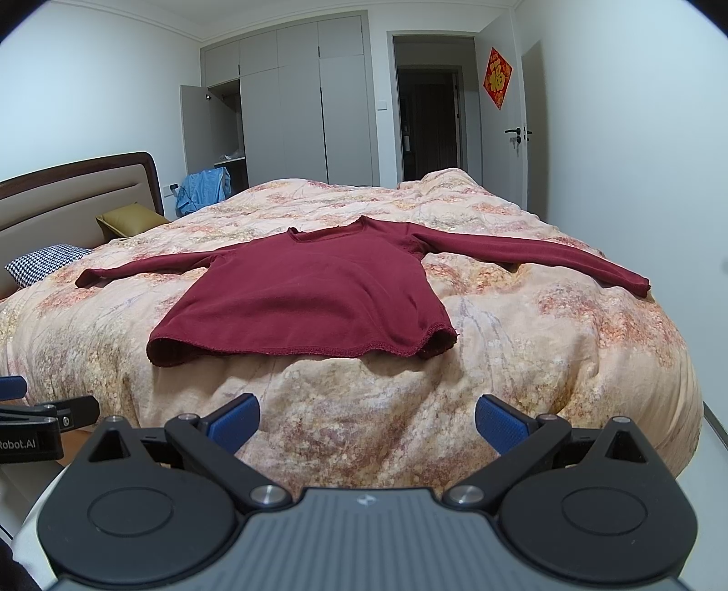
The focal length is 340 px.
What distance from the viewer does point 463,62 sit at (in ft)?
10.435

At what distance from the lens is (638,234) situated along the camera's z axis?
132.2 centimetres

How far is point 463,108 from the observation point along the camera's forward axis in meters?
3.611

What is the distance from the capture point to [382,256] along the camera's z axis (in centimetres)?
49.5

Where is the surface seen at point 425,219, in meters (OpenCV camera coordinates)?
(0.148, -0.257, 0.852)

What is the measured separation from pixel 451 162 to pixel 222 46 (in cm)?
328.9

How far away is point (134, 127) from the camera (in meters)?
1.887

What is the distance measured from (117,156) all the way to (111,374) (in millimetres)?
2193

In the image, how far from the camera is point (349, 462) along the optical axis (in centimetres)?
26.7

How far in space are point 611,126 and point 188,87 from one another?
3574 mm

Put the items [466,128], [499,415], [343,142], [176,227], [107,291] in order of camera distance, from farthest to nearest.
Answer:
1. [466,128]
2. [343,142]
3. [176,227]
4. [107,291]
5. [499,415]

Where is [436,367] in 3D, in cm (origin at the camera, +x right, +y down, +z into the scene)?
(6.1, 4.5, 29.8)

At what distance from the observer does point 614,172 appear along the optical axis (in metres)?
1.417

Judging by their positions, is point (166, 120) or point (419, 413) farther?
point (166, 120)

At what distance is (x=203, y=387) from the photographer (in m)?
0.315

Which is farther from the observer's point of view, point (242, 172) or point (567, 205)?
point (242, 172)

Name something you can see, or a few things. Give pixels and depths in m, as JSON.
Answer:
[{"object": "floral peach duvet", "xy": [523, 345], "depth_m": 0.301}, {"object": "blue garment", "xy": [204, 188], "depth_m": 2.603}, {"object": "grey wardrobe", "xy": [300, 105], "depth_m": 2.680}, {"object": "open doorway", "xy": [427, 118], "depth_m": 3.961}]

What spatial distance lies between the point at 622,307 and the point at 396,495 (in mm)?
416
